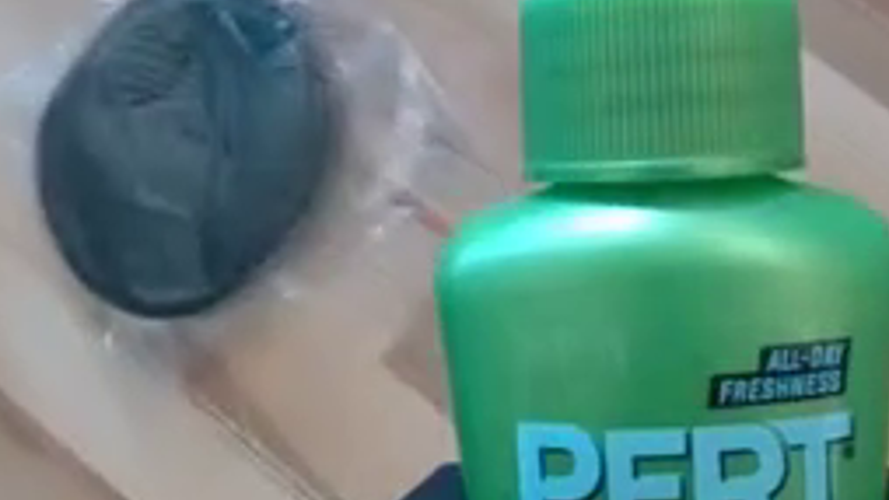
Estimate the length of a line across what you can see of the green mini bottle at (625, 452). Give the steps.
Actual size ≈ 3.2 cm
Opposite edges: (463, 452), (883, 452)
Apparent size = 883 − 463 = 420 px
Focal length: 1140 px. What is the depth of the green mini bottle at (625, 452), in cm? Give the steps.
Distance = focal length × actual size / apparent size = 1140 × 3.2 / 420 = 8.7 cm
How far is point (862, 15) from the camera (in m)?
0.26
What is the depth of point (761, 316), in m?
0.08
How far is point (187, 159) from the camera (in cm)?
30.4
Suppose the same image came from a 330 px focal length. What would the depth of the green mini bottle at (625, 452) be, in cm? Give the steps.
Distance = focal length × actual size / apparent size = 330 × 3.2 / 420 = 2.5 cm
